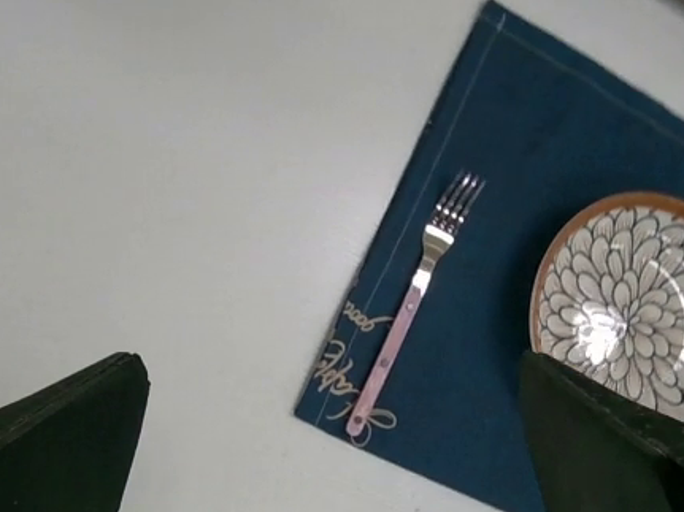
Estimate how far from the lens the surface at column 130, row 171 is. Tell me briefly.
I'd say 446 mm.

How far from the camera would you say the surface at column 305, row 333 is? Tell me briefly.
Its depth is about 454 mm.

Estimate the camera's range to the surface at column 665, row 167. Tell me briefly.
Its depth is about 527 mm.

Roughly how far is the surface at column 665, row 167 from the surface at column 599, row 37 in the actual scene? Tell me briefly.
roughly 124 mm

